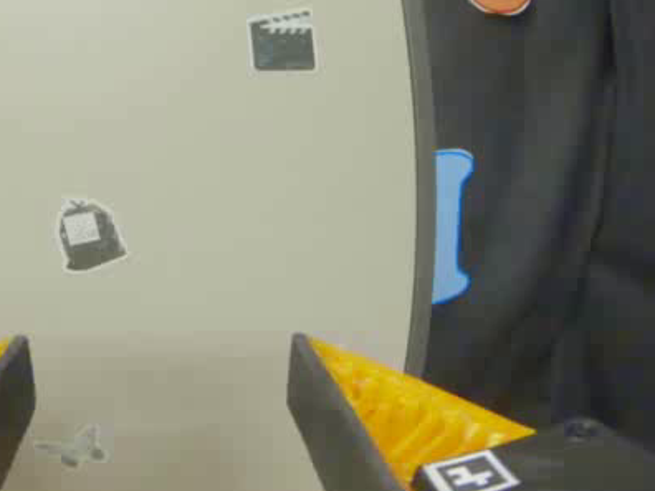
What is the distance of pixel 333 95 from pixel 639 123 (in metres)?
0.715

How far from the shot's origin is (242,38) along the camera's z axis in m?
0.306

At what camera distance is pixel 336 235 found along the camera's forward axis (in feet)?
1.135

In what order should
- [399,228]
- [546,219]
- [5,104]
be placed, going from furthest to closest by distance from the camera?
1. [546,219]
2. [399,228]
3. [5,104]

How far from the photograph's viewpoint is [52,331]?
28.7 centimetres

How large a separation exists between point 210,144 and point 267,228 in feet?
0.222

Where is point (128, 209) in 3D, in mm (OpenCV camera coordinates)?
(-113, -22, 294)

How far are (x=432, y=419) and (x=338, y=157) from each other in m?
0.247

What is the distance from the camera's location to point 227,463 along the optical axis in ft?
1.128

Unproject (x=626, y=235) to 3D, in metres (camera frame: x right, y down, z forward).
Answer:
(0.527, 0.015, 0.849)

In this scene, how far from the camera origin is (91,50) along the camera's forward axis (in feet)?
0.892

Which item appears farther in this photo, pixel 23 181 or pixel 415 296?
pixel 415 296

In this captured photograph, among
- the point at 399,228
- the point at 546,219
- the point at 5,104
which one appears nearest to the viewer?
the point at 5,104

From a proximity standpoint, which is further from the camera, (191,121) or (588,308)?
(588,308)

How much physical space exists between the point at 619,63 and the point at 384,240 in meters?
0.735

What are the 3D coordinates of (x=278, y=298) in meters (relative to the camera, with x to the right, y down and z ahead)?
(-0.029, 0.038, 0.337)

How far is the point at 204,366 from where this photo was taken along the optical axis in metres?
0.326

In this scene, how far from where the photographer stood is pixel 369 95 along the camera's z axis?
1.125ft

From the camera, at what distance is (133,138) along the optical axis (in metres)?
0.289

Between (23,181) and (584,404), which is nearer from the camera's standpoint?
(23,181)

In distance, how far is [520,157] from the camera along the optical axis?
2.788 ft

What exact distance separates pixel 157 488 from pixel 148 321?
0.145 m

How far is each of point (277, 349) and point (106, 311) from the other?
0.110m
